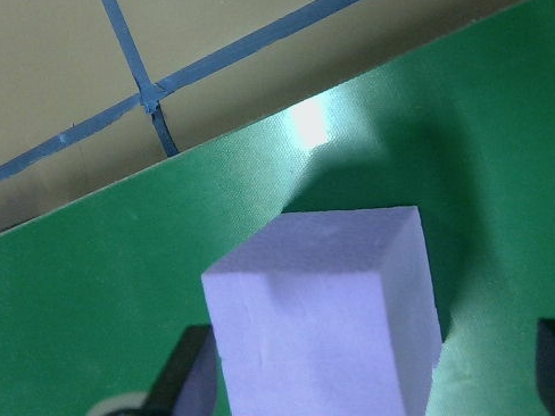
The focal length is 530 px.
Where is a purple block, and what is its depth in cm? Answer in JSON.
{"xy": [322, 302], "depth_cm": 15.4}
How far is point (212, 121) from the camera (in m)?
0.304
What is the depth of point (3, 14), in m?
0.344
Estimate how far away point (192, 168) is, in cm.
22.9
